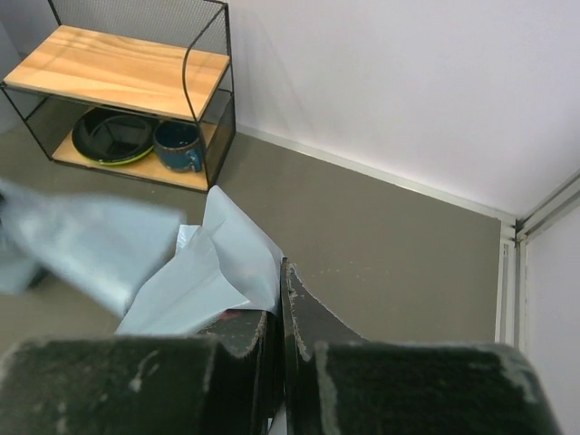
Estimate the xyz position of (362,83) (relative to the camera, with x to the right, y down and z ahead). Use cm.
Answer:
(11.7, -22.1, 57.3)

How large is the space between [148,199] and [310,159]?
0.998 feet

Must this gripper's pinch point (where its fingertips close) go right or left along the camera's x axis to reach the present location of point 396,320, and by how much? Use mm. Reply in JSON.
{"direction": "right", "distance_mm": 163}

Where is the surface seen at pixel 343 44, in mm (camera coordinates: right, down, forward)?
(80, -266, 534)

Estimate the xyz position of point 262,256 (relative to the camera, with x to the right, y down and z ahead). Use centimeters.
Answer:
(-1.0, 1.3, 13.5)

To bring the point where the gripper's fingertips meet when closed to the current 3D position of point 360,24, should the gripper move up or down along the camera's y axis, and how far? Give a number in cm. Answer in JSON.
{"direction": "up", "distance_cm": 30.0}

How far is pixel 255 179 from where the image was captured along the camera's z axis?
25.54 inches

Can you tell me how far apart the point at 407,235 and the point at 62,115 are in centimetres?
64.3

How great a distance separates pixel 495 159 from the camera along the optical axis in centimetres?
59.4

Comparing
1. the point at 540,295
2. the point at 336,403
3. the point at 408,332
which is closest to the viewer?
the point at 336,403

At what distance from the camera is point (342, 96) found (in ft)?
1.988

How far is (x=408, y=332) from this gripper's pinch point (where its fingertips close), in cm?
43.6

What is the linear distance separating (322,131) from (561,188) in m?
0.417

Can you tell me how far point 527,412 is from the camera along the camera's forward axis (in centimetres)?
3.0

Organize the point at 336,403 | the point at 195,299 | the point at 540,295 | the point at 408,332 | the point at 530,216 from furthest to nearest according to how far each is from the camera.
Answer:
the point at 530,216 → the point at 540,295 → the point at 408,332 → the point at 195,299 → the point at 336,403

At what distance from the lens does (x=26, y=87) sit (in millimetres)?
497

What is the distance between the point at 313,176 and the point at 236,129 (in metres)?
0.190

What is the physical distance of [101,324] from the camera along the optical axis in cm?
48.9

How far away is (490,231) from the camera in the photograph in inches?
24.86

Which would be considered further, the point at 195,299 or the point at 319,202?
the point at 319,202

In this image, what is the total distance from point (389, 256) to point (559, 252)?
27.0cm

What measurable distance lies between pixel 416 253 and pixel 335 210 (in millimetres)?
153

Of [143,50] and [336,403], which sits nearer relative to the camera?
[336,403]

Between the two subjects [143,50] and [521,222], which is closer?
[143,50]

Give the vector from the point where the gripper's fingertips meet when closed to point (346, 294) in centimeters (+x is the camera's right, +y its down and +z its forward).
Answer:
(9.1, 9.3, 39.6)

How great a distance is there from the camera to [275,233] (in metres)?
0.591

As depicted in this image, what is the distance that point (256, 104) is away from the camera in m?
0.686
